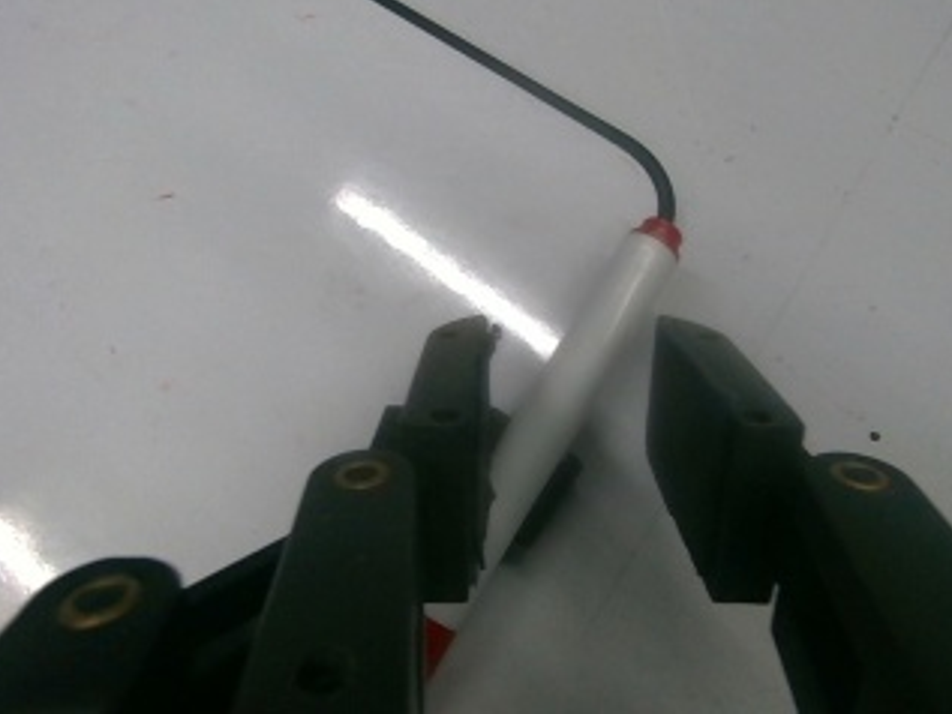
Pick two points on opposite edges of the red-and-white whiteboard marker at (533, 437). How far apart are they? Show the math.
True span ≈ 1.0 cm
Opposite edges: (508, 423), (560, 454)
Span in pixels = sqrt((560 - 508)^2 + (454 - 423)^2) = 61 px
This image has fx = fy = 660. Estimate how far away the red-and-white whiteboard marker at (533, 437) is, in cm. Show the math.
Depth = focal length * true span / span in pixels = 660 * 1.0 / 61 = 10.8 cm
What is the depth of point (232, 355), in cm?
11.8
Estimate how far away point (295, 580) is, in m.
0.054
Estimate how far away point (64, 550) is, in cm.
10.4
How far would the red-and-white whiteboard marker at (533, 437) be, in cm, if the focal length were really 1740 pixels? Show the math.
Depth = focal length * true span / span in pixels = 1740 * 1.0 / 61 = 28.5 cm
